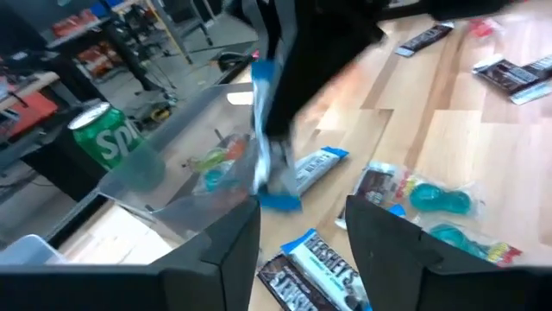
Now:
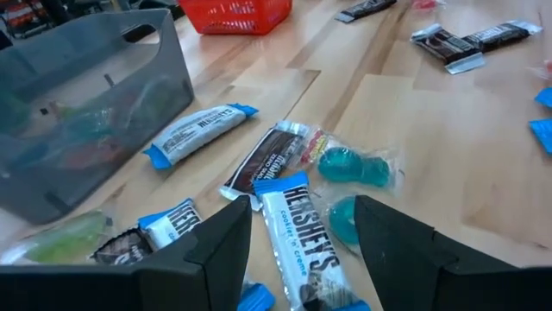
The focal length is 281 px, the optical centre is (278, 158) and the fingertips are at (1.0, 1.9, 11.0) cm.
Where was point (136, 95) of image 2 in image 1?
[245, 146]
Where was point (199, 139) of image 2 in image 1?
[309, 181]
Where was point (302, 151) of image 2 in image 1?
[395, 188]
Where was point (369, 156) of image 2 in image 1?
[452, 190]
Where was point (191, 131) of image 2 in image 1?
[302, 176]
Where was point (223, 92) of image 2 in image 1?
[312, 135]
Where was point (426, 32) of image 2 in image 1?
[487, 63]
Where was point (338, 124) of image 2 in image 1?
[418, 161]
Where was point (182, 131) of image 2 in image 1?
[294, 176]
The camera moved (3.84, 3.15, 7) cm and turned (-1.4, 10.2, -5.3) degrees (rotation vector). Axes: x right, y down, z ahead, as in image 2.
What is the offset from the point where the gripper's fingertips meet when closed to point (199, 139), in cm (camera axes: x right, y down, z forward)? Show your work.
In image 1: (309, 181)
Lens distortion: small
Without the rotation = (309, 181) rotated by (1.4, -10.2, 5.3) degrees = (257, 174)
Disparity in x = 257 - 199 = 58 px
Pixels from centre = 257 - 278 = -21 px
Depth = (focal length * move right - pixels from centre * move ahead) / disparity = (281 * 3.84 - (-21) * 7) / 58 = (1079.04 - (-147)) / 58 = 1226.04 / 58 = 21.1 cm
Right of the camera = (x - centre x) * depth / focal length = (199 - 278) * 21.1 / 281 = -5.9 cm
Down from the camera = (y - centre y) * depth / focal length = (139 - 158) * 21.1 / 281 = -1.4 cm
Offset = (right, down, depth) - fingertips = (-5.9, -1.4, 21.1) - (1.0, 1.9, 11.0) = (-6.9, -3.3, 10.1) cm
Between the fingers? no
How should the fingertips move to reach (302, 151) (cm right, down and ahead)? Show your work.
In image 1: (395, 188)
Lens distortion: small
Without the rotation = (395, 188) rotated by (1.4, -10.2, 5.3) degrees = (337, 187)
Disparity in y = 187 - 151 = 36 px
Pixels from centre = 187 - 158 = 29 px
Depth = (focal length * move down - pixels from centre * move ahead) / disparity = (281 * 3.15 - 29 * 7) / 36 = (885.15 - 203) / 36 = 682.15 / 36 = 18.9 cm
Right of the camera = (x - centre x) * depth / focal length = (302 - 278) * 18.9 / 281 = 1.6 cm
Down from the camera = (y - centre y) * depth / focal length = (151 - 158) * 18.9 / 281 = -0.5 cm
Offset = (right, down, depth) - fingertips = (1.6, -0.5, 18.9) - (1.0, 1.9, 11.0) = (0.6, -2.4, 7.9) cm
Between the fingers? no
